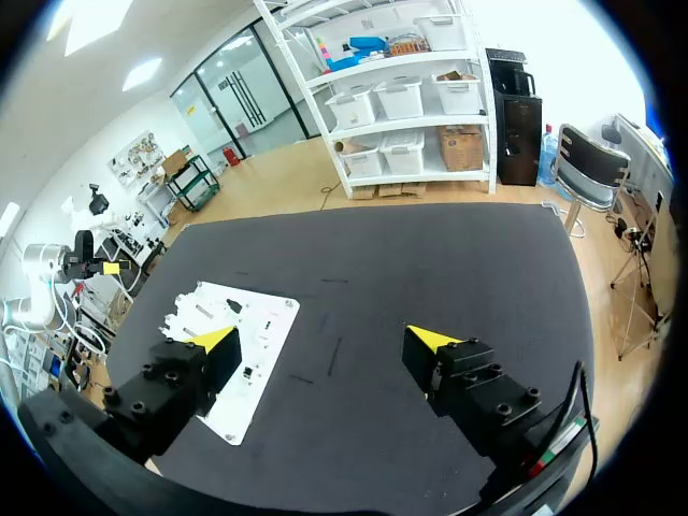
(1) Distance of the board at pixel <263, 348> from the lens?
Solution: 31.2 cm.
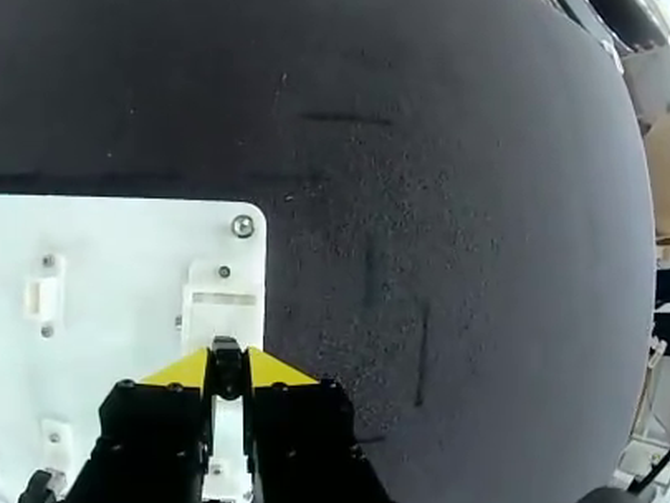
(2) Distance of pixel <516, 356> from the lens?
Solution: 19.2 cm.
